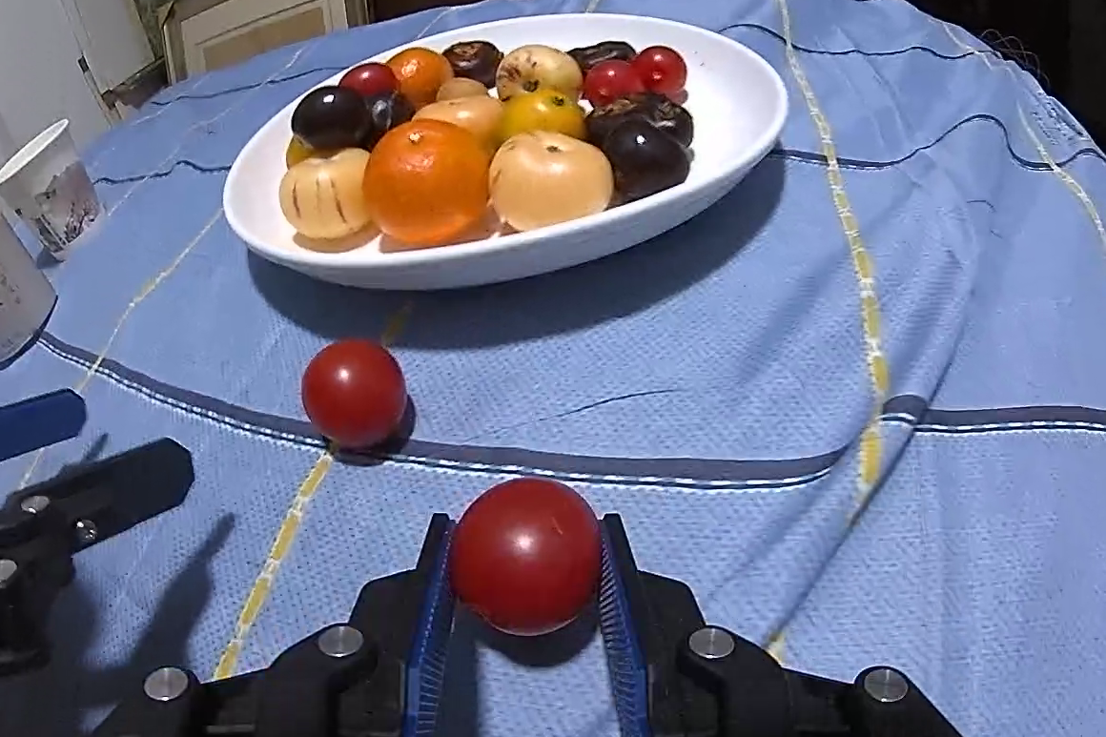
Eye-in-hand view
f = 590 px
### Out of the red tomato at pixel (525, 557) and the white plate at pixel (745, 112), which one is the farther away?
The white plate

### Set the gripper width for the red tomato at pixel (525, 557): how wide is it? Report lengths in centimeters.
2.9 centimeters

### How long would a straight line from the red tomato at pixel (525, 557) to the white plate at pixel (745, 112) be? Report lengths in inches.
8.6 inches

